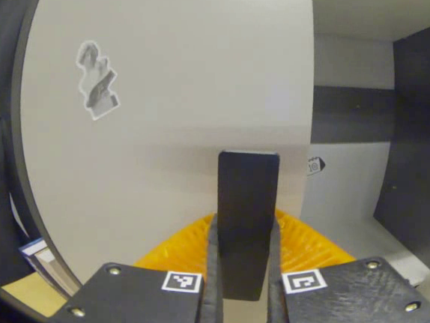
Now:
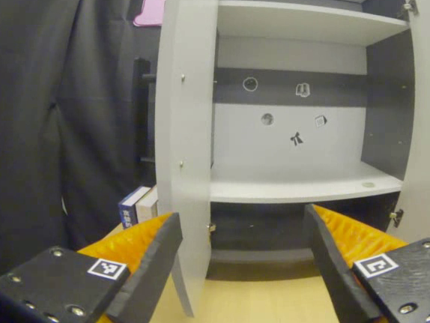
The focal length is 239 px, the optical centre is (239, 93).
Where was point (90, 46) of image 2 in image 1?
hidden
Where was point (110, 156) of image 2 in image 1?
hidden
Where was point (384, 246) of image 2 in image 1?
on the gripper
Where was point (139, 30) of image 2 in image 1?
hidden
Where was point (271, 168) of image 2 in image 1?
hidden
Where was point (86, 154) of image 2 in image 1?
hidden
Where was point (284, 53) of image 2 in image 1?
hidden
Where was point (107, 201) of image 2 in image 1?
hidden
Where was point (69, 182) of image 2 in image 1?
hidden
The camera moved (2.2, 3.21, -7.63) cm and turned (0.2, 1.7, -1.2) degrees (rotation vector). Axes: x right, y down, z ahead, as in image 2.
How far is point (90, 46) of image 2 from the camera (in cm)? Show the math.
Match in image 1: hidden, so can't triangulate
Depth by eye ≈ 74.0 cm
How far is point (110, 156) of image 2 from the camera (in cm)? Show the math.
Match in image 1: hidden, so can't triangulate
Depth by eye ≈ 75.5 cm
